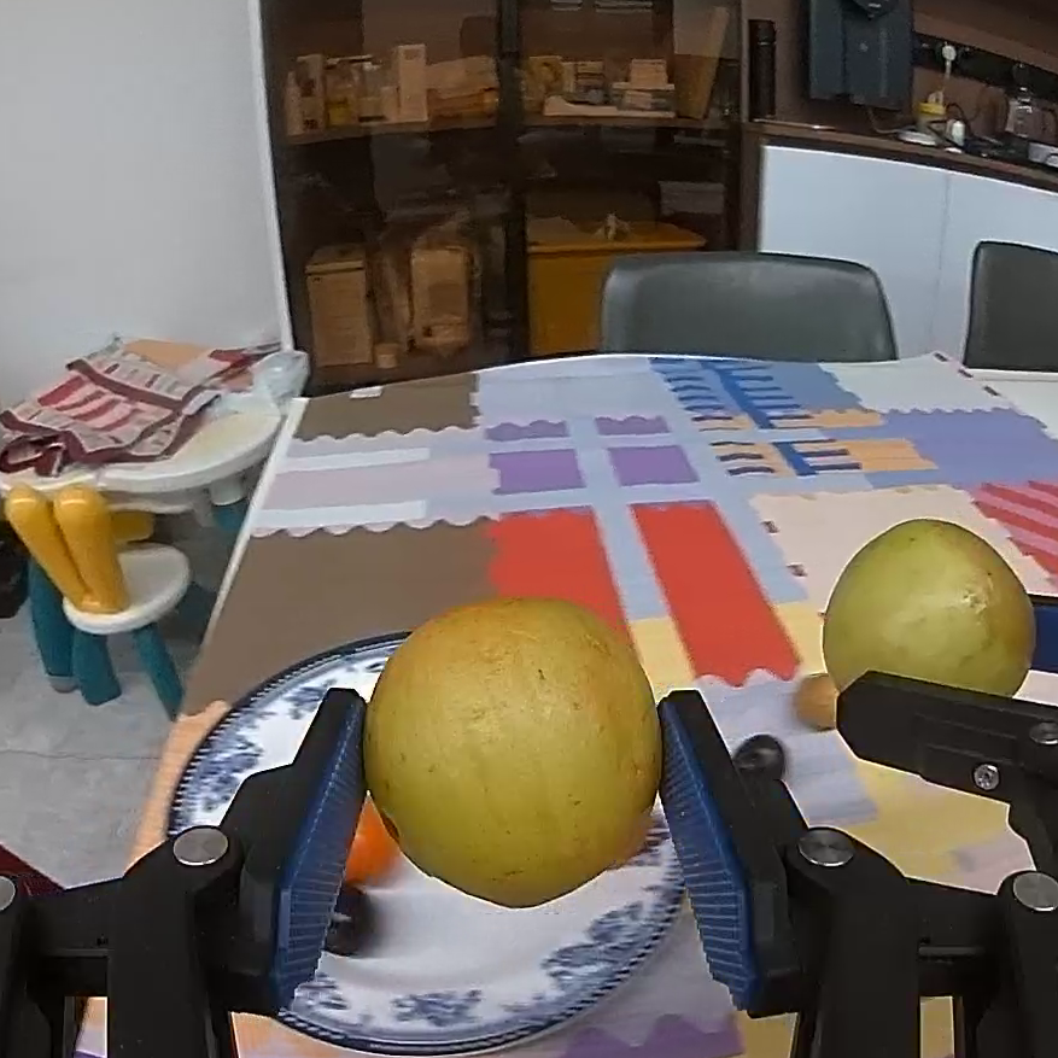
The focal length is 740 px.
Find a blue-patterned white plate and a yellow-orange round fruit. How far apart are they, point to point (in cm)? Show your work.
Blue-patterned white plate: at (456, 975), depth ≈ 22.4 cm
Yellow-orange round fruit: at (509, 719), depth ≈ 9.9 cm
Gap across the image ≈ 13.3 cm
Depth gap = 22.4 - 9.9 = 12.5 cm
Total distance = √(gap across the image² + depth gap²) = √(13.3² + 12.5²) = 18.3 cm
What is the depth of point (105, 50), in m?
1.20
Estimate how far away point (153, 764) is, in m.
1.21
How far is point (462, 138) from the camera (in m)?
1.18
